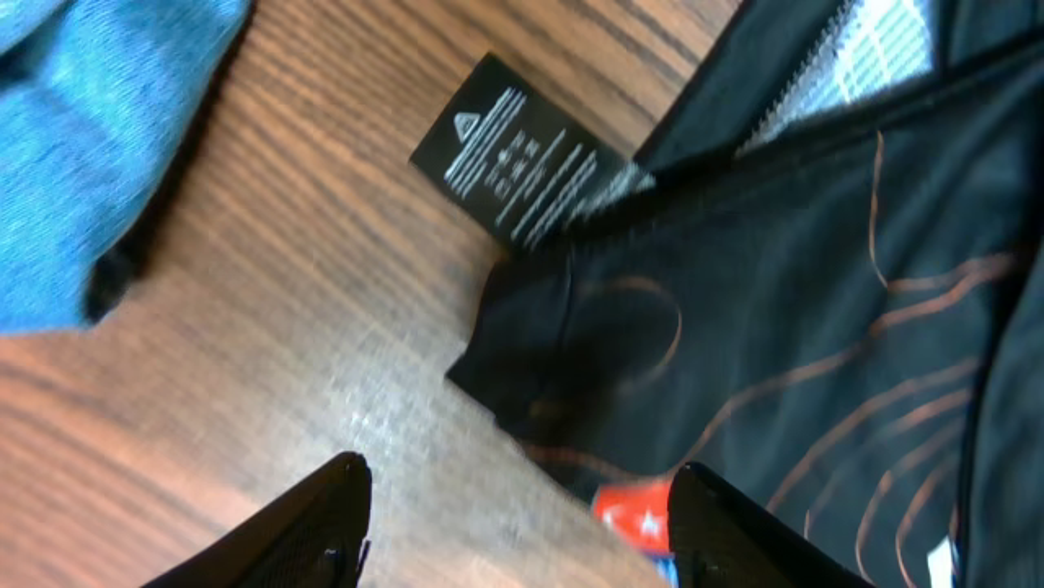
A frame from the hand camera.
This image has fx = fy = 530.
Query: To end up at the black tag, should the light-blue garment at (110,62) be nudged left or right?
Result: right
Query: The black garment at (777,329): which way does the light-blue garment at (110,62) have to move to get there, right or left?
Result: right
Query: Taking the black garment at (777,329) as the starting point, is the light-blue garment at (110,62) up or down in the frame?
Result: up
